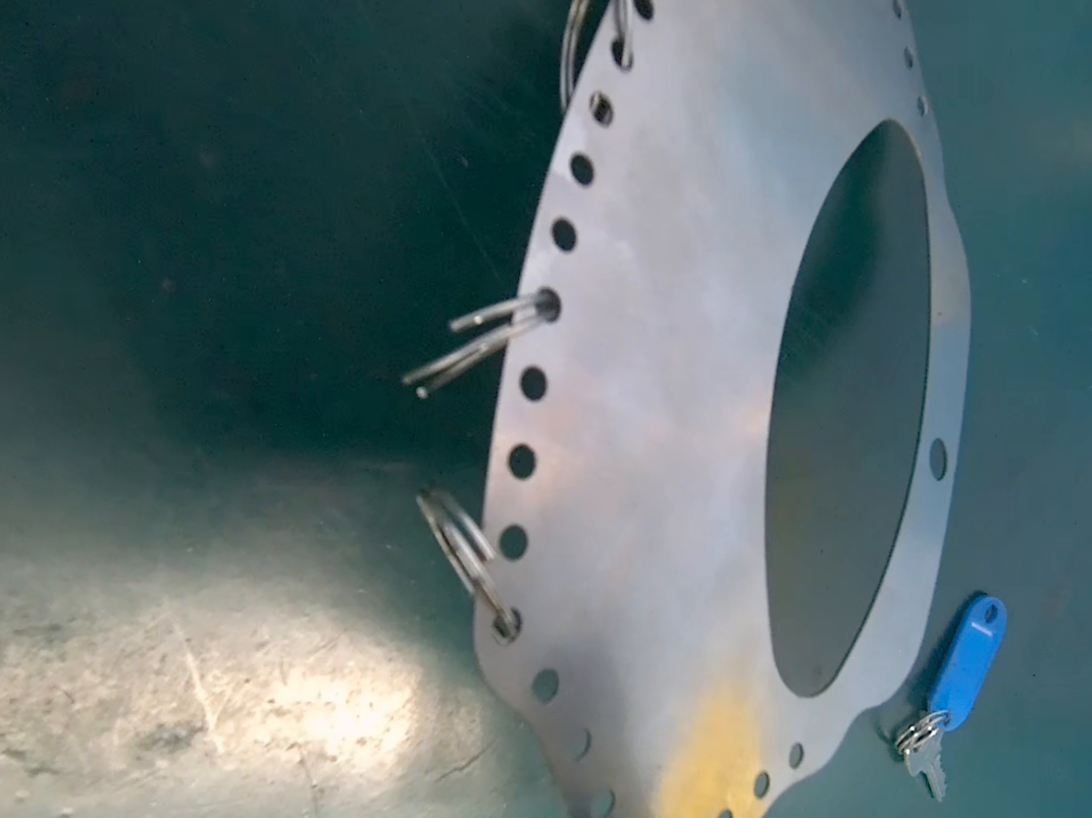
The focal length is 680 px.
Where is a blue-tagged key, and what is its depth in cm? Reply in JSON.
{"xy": [985, 615], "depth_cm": 24.5}
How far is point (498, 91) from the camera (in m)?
0.114
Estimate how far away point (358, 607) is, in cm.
12.9
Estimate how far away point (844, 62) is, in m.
0.133
